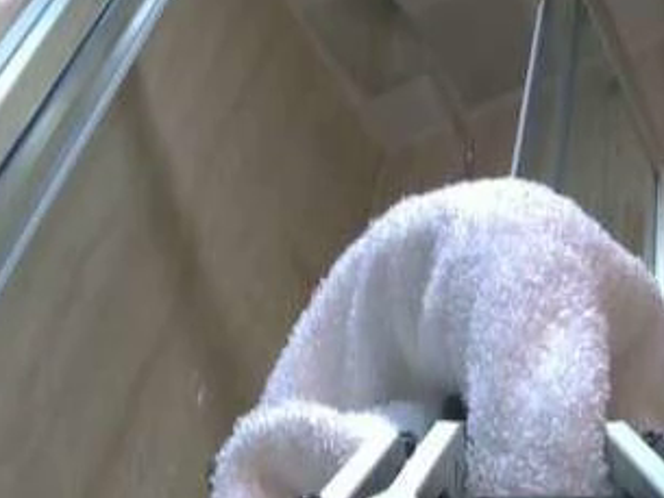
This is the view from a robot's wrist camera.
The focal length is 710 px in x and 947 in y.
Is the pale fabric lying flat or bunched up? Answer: Bunched up
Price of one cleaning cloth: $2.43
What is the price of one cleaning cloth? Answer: One cleaning cloth costs $2.43.
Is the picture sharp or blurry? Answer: The picture is somewhat blurry and low in detail.
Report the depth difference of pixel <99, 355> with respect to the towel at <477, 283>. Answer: ~1.17 metres
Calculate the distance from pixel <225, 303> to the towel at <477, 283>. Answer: ~1.40 metres
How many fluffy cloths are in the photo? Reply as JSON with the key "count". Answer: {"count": 1}
